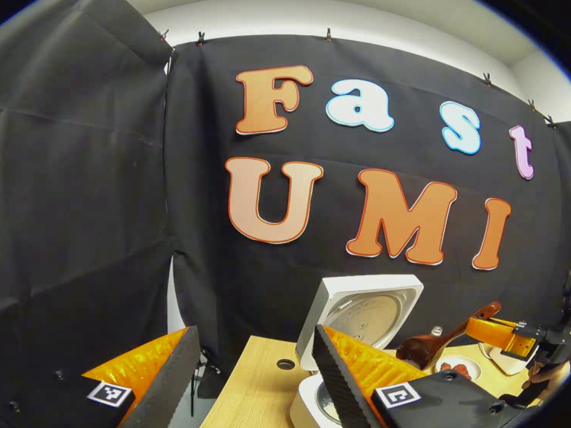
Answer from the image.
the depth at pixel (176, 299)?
Depth: 86.1 centimeters.

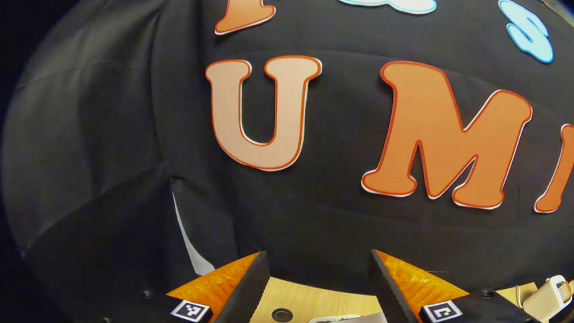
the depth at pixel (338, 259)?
Depth: 49.0 centimeters.

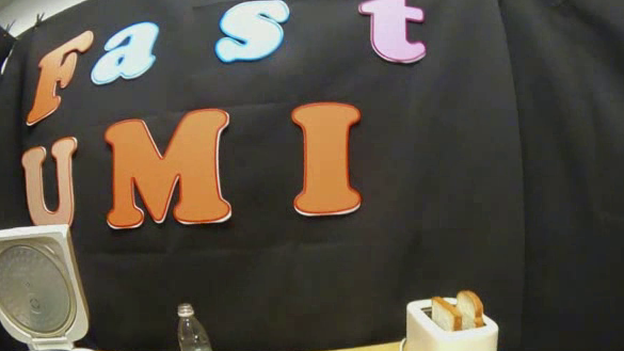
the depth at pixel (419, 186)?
Depth: 82.2 centimeters.

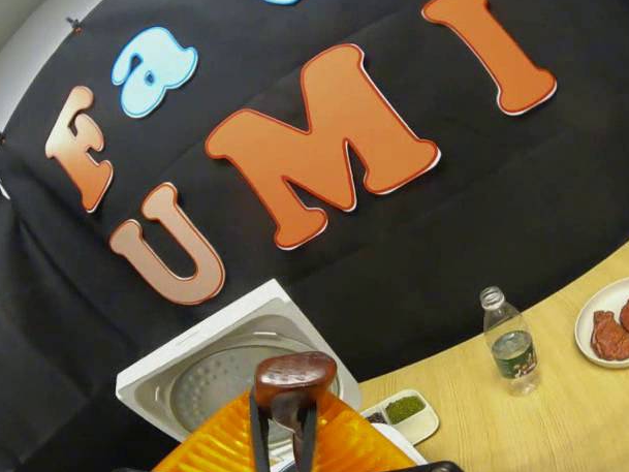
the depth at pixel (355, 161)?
Depth: 58.7 centimeters.

